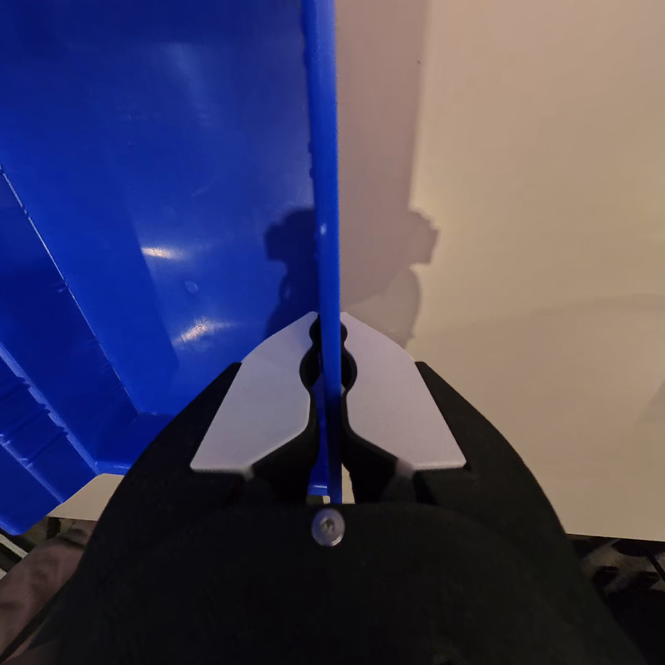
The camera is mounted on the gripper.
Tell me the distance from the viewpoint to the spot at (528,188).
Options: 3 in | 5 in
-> 5 in
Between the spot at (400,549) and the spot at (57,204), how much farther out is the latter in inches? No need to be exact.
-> 5 in
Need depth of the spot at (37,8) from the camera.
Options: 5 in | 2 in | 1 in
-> 5 in
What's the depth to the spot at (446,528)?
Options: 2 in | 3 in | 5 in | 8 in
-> 2 in
